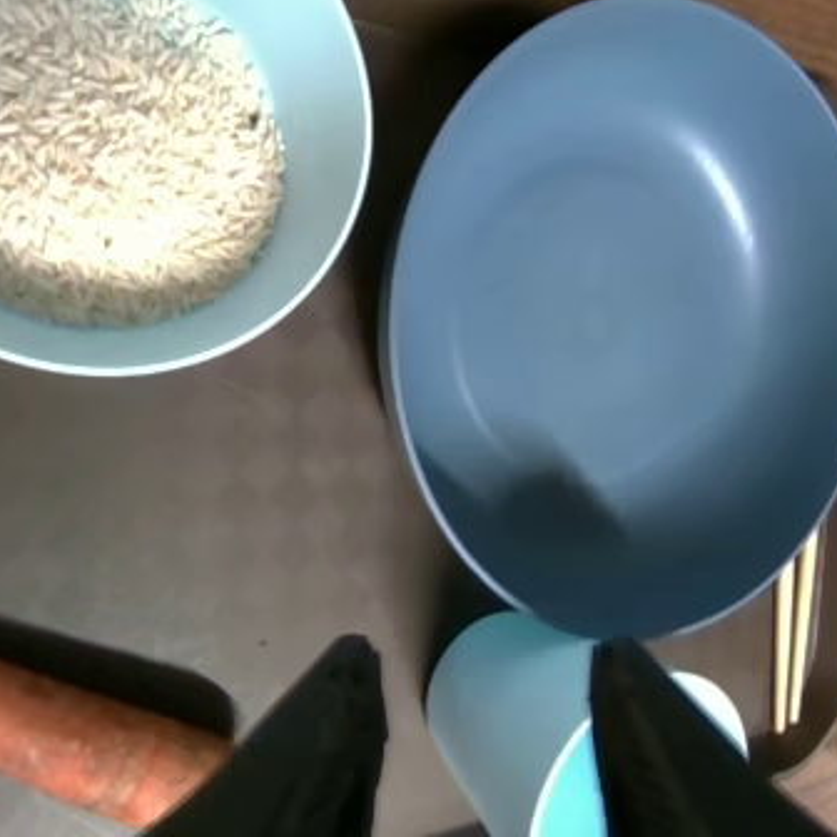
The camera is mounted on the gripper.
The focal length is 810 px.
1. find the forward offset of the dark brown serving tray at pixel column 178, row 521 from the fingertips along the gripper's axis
12.0 cm
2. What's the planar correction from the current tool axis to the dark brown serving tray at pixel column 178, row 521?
8.6 cm to the left and 6.4 cm down
